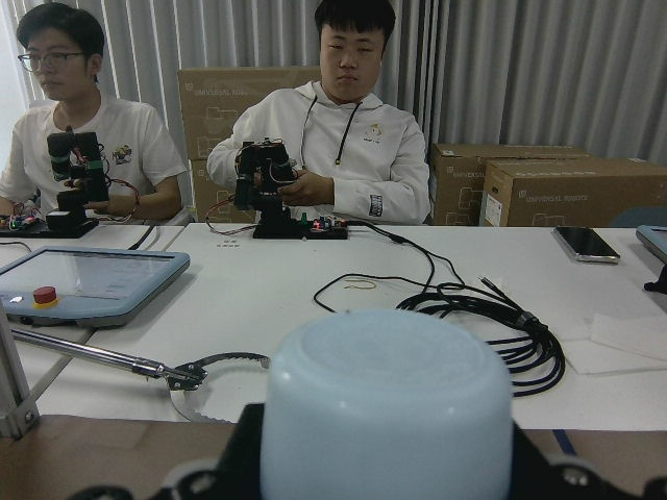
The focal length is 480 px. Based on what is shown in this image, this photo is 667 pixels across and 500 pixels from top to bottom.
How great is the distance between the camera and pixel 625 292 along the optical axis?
31.39 inches

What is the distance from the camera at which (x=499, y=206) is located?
256.4 centimetres

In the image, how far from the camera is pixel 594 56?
118.61 inches

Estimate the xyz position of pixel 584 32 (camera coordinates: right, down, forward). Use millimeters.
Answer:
(1510, -1323, 2958)

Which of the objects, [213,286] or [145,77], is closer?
[213,286]

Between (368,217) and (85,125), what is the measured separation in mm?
827

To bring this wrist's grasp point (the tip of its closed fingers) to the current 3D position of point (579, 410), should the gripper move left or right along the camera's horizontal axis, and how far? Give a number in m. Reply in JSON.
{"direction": "right", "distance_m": 0.261}

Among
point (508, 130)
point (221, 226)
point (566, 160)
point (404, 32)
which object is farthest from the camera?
point (508, 130)

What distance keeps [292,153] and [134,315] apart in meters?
0.74

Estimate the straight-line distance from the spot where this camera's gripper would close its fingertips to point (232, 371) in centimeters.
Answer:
47.6

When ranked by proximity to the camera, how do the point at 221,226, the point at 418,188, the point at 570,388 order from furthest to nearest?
the point at 418,188
the point at 221,226
the point at 570,388

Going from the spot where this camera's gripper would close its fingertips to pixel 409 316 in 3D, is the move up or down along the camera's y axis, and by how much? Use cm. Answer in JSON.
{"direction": "up", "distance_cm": 3.9}

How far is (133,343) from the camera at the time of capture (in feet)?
2.15

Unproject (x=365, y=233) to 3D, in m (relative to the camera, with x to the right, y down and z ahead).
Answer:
(0.055, -0.029, 1.027)

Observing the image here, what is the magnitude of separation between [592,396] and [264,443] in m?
0.56

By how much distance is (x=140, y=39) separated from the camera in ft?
9.67

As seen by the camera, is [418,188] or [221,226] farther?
[418,188]

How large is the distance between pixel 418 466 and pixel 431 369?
23 mm

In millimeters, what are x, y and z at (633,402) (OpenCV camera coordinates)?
(339, 180, 554)

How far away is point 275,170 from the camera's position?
1109 mm

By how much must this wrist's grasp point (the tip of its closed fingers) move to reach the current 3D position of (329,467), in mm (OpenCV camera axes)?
(-13, -9, -47)

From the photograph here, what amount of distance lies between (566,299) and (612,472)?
44.0cm

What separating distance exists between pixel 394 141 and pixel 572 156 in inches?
77.15

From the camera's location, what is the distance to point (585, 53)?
3006 mm

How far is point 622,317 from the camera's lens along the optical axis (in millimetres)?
724

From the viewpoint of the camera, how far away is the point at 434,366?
0.407ft

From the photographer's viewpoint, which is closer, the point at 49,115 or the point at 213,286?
the point at 213,286
